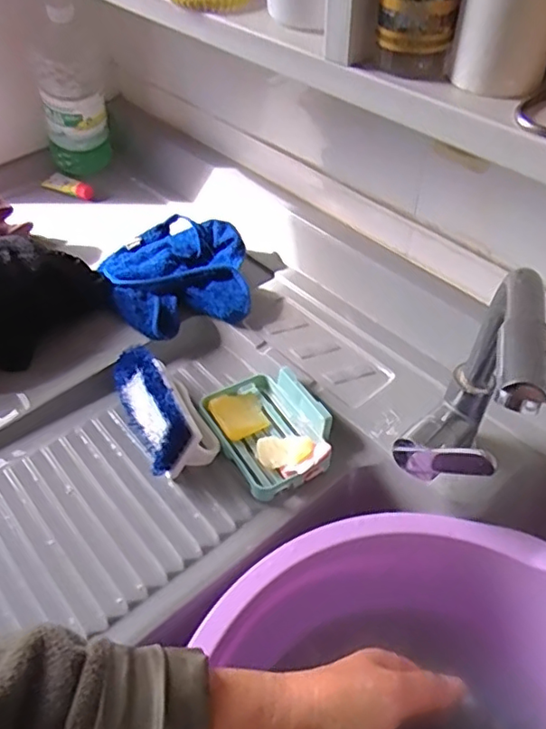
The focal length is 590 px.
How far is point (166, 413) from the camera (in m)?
0.582
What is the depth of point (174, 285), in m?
0.710
